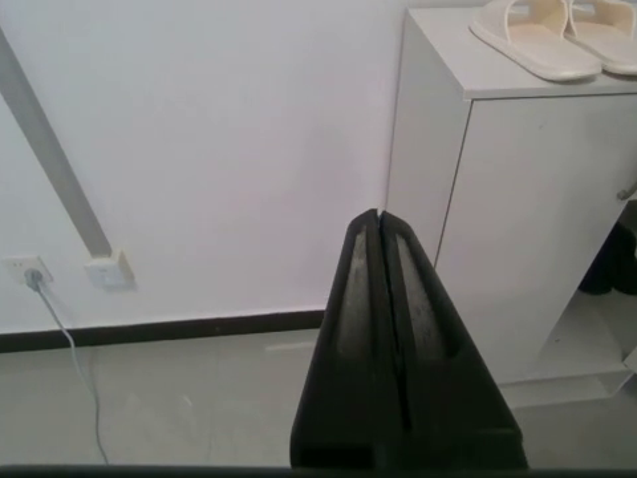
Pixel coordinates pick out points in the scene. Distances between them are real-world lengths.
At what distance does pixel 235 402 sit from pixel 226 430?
53mm

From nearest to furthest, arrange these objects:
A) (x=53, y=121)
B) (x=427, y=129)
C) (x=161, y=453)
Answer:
1. (x=427, y=129)
2. (x=53, y=121)
3. (x=161, y=453)

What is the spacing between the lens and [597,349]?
0.805 metres

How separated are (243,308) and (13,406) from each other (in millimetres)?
459

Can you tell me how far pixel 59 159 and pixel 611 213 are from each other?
0.732 metres

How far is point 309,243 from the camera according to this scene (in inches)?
31.16

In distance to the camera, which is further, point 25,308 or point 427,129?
point 25,308

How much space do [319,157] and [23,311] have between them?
0.631 m

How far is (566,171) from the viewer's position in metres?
0.436

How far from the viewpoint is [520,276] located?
0.548m

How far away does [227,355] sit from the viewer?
0.904 m

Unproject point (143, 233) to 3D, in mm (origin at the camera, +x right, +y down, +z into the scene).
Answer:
(-292, -10, 742)

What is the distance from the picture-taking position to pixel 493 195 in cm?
44.6

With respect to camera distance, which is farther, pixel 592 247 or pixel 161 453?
pixel 161 453

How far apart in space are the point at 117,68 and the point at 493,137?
0.473 meters

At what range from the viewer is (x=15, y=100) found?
0.577m

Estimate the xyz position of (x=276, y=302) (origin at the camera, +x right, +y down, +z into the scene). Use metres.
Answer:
(-0.085, 0.128, 0.885)

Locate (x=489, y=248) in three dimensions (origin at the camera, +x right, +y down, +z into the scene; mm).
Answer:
(201, 12, 503)

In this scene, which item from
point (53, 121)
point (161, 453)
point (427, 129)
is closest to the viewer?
point (427, 129)

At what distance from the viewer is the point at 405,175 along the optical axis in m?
0.606

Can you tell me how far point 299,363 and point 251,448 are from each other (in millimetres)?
182

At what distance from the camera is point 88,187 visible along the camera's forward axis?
2.226ft

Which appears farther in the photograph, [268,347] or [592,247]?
[268,347]
